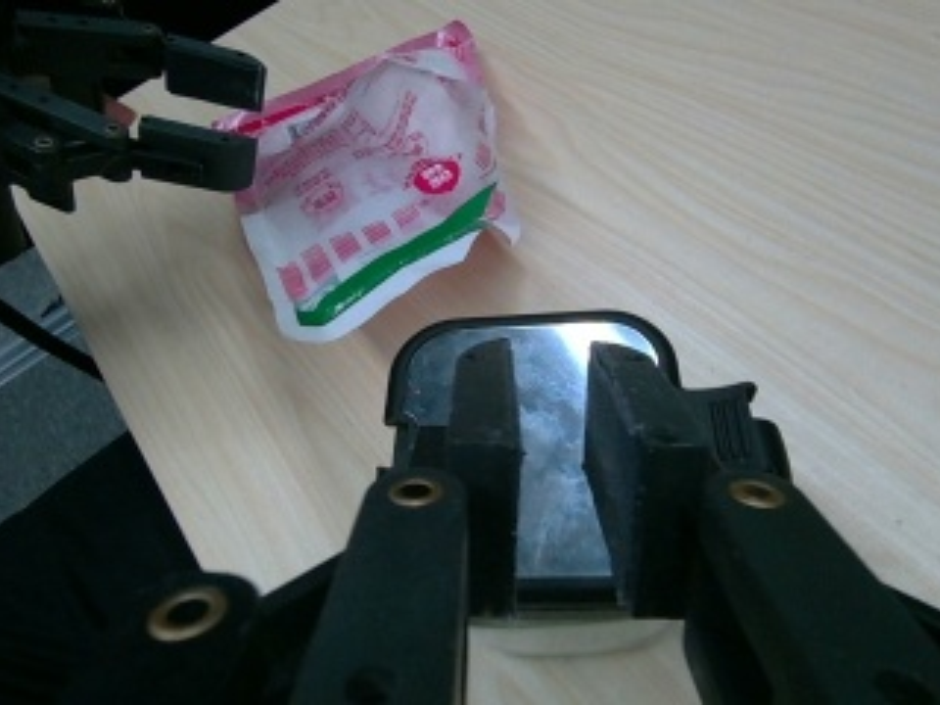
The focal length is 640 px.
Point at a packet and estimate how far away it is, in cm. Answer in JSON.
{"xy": [368, 204], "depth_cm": 25.6}
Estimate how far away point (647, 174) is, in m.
0.309
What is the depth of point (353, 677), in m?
0.049
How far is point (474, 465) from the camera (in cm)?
7.7
